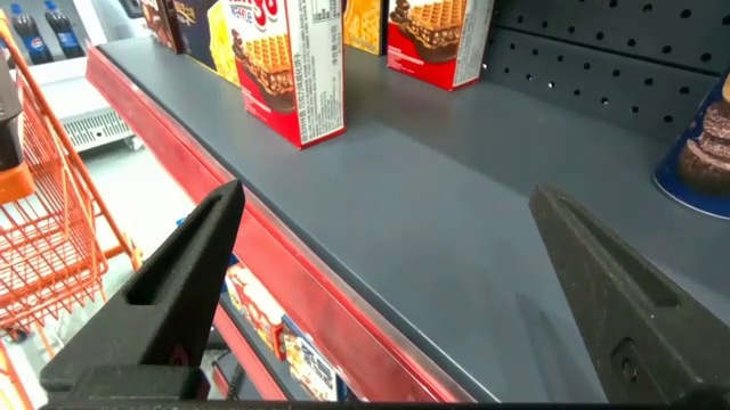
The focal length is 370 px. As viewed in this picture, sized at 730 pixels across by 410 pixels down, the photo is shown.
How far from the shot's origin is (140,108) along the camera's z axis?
371mm

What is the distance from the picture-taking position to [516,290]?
200 mm

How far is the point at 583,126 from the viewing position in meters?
0.340

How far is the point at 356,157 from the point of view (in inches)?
11.49

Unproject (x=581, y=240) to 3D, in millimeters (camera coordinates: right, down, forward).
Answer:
(56, 10, 96)

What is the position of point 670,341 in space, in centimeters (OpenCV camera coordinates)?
(5.7, 2.6, 6.9)

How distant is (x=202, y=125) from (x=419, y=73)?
23.4 centimetres

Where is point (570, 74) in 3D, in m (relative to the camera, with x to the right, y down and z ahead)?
(0.198, -0.124, 0.358)

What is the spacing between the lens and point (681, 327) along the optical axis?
7.1cm

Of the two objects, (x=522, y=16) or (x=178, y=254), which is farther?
(x=522, y=16)

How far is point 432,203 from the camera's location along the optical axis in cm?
25.2

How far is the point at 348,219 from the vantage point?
237 millimetres

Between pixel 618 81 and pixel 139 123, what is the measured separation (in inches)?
18.10

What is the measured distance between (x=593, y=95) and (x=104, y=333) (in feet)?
1.335

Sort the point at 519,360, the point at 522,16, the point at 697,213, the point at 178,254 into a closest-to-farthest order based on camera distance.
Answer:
the point at 178,254 → the point at 519,360 → the point at 697,213 → the point at 522,16

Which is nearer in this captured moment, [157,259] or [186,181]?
[157,259]

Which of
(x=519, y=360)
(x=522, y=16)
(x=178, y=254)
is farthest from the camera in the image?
(x=522, y=16)

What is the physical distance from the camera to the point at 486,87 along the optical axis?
40.6 cm

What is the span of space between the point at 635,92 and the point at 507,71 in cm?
12.3

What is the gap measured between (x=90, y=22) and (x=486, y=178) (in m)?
1.659

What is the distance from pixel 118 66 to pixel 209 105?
0.183 m

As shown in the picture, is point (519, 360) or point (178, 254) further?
point (519, 360)

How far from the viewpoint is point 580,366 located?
0.555 feet
